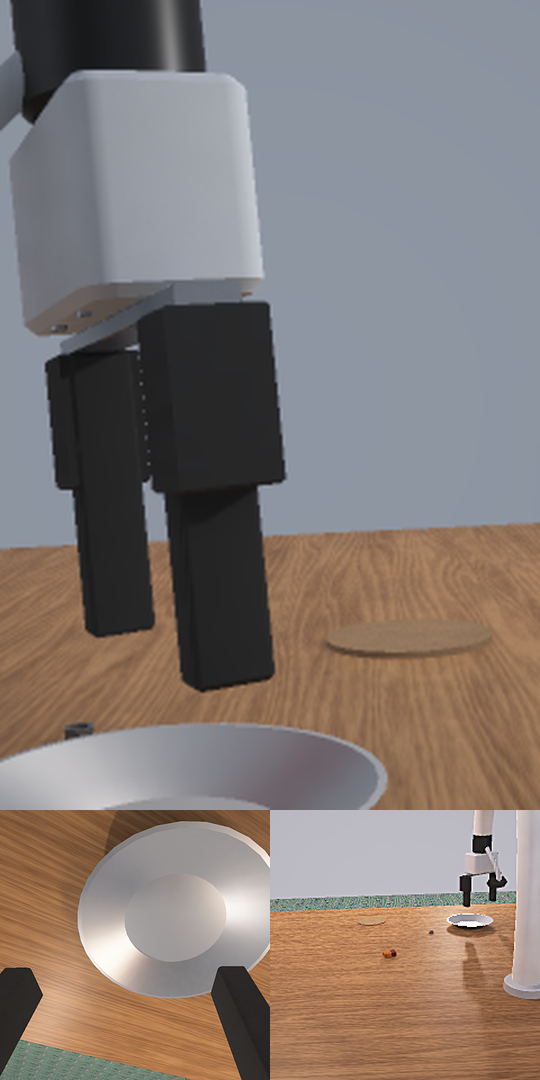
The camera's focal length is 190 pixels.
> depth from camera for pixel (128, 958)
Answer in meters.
0.179 meters
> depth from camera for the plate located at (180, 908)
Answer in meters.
0.151 meters
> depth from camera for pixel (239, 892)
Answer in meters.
0.134 meters
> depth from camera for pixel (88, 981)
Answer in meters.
0.216 meters
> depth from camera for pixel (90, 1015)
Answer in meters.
0.256 meters
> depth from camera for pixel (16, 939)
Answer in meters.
0.187 meters
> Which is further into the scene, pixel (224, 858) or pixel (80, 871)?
Pixel (80, 871)
